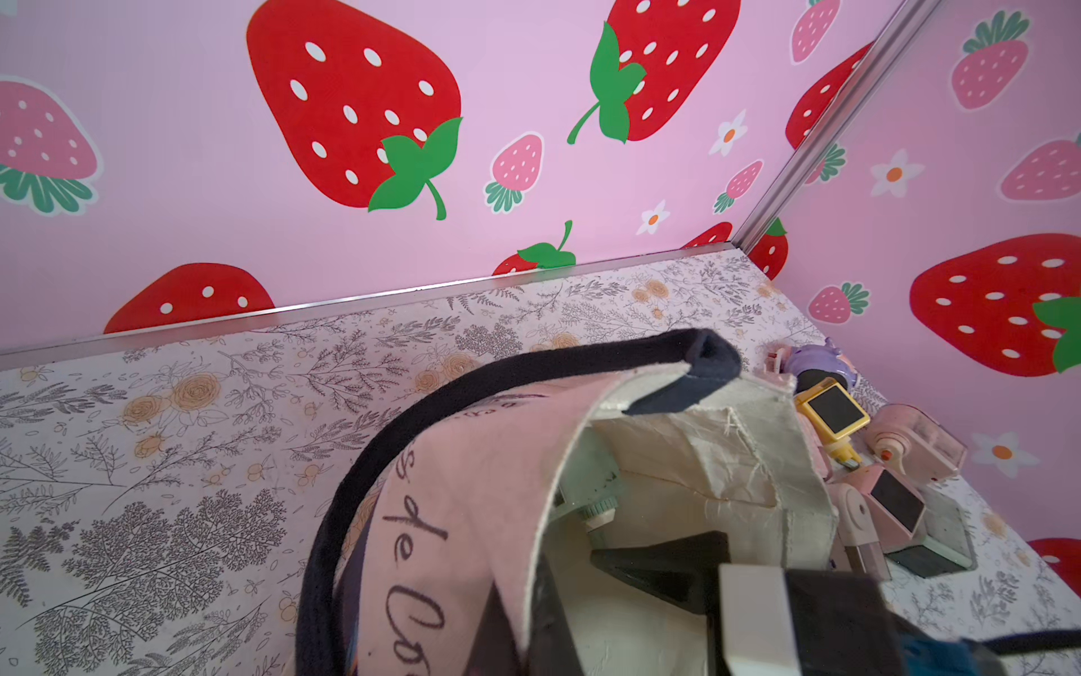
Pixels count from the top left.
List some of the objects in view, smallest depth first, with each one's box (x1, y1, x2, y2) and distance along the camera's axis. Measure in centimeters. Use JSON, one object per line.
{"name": "pink toy camera", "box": [841, 464, 925, 551], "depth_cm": 36.4}
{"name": "yellow toy camera", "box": [794, 377, 870, 469], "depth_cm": 42.5}
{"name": "purple toy", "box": [782, 337, 858, 392], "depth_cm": 48.4}

